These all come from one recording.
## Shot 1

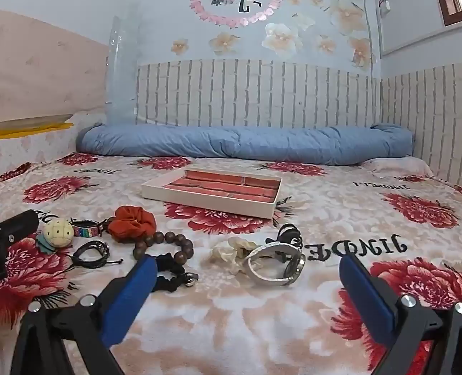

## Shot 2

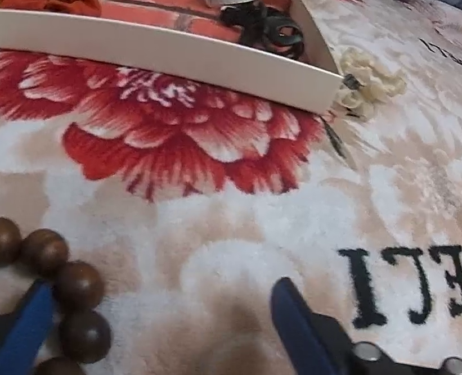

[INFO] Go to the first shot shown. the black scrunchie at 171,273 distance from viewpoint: 26.5 cm
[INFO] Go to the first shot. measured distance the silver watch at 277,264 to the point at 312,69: 145.5 cm
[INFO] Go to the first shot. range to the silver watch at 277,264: 30.0 cm
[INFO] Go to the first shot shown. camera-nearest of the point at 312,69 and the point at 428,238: The point at 428,238
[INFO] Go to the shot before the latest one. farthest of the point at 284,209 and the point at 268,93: The point at 268,93
